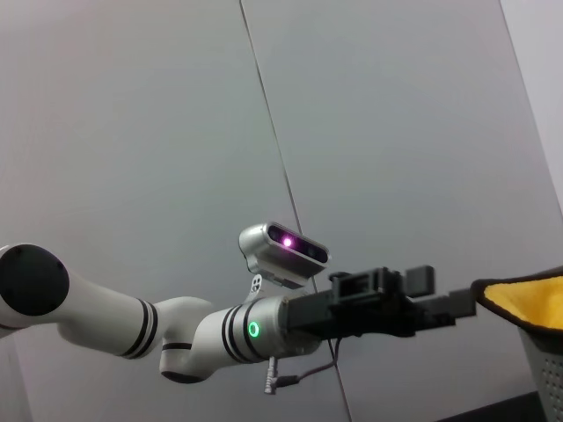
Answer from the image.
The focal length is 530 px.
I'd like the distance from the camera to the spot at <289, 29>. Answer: 71.8 centimeters
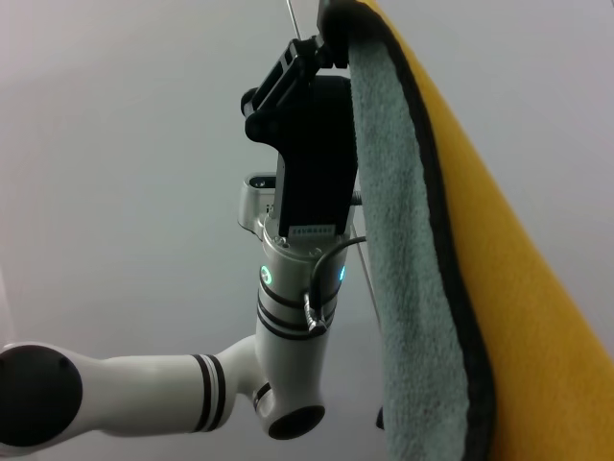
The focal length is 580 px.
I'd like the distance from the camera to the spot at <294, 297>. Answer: 40.6 centimeters
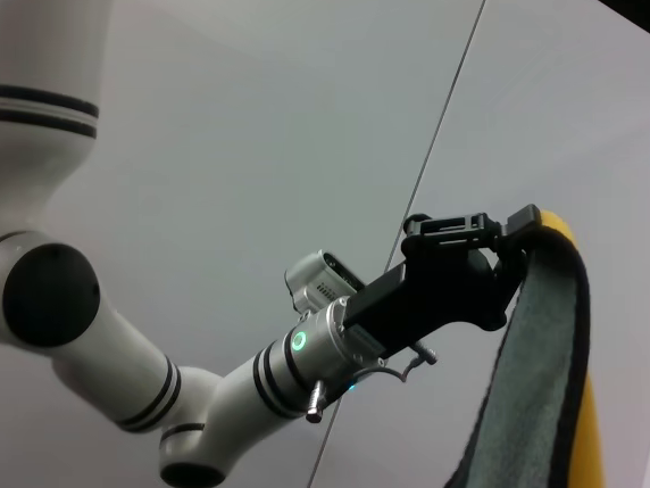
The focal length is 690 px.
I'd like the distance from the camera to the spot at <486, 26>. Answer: 80.4 centimeters
